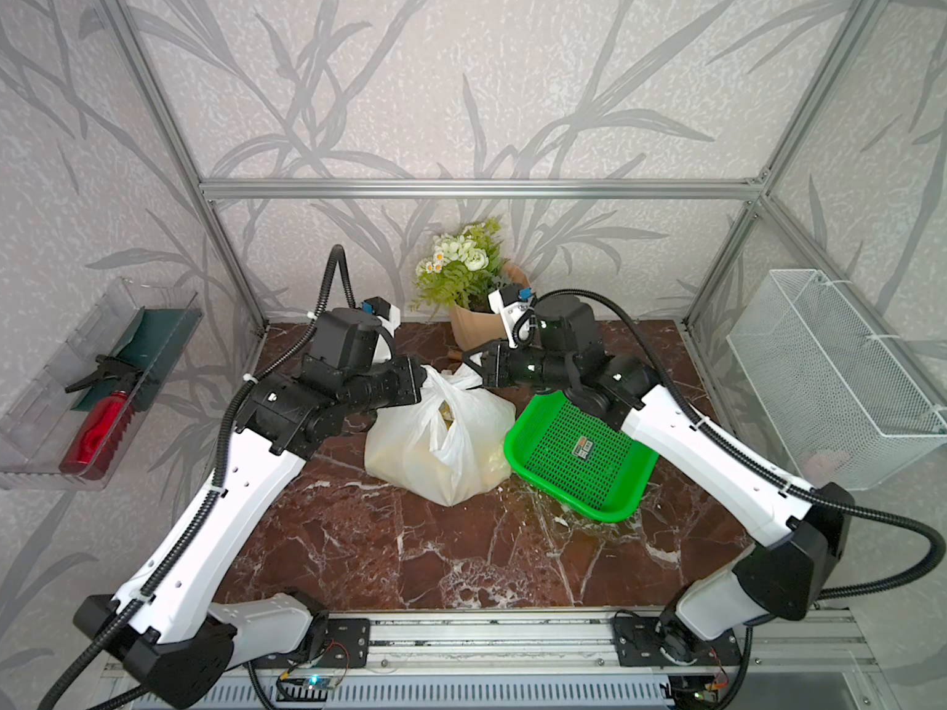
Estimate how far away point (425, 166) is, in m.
0.95
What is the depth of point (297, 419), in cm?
43.1
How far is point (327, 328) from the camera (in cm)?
46.9
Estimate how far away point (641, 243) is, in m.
1.09
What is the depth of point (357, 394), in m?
0.52
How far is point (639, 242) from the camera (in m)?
1.09
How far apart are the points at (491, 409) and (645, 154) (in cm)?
61.7
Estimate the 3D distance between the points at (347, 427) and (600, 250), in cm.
73.9
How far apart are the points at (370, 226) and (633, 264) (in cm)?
65.7
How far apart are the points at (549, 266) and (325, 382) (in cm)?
80.6
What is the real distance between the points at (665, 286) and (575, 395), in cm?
80.5
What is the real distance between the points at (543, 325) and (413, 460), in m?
0.38
